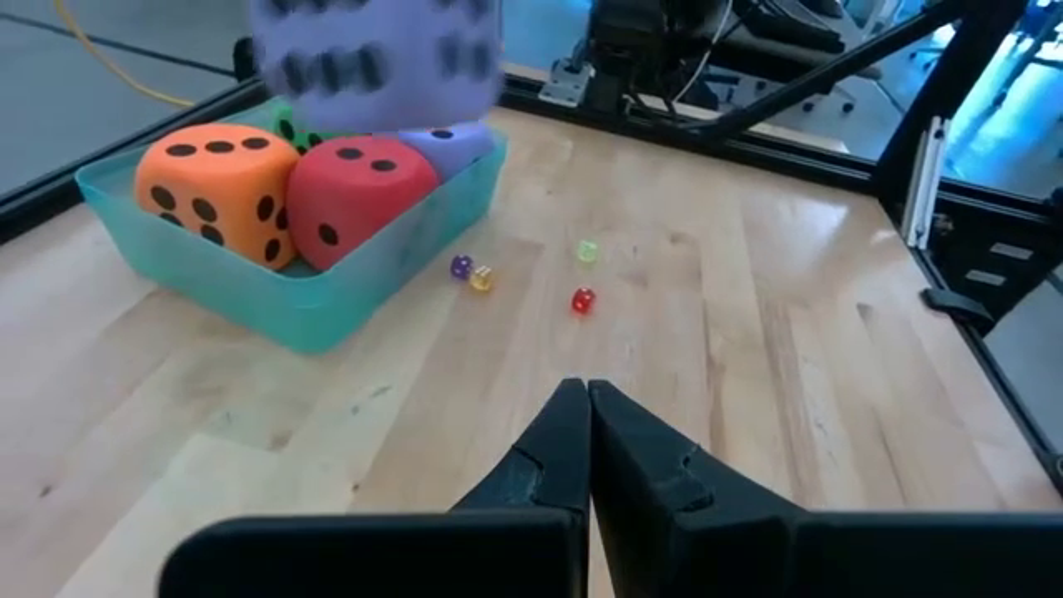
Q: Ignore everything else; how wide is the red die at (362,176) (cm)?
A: 9.6 cm
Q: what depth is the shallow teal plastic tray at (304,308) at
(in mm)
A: 301 mm
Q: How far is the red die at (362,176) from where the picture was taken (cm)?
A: 34.5 cm
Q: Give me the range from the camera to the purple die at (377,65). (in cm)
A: 25.1 cm
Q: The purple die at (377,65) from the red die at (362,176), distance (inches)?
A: 4.1 in
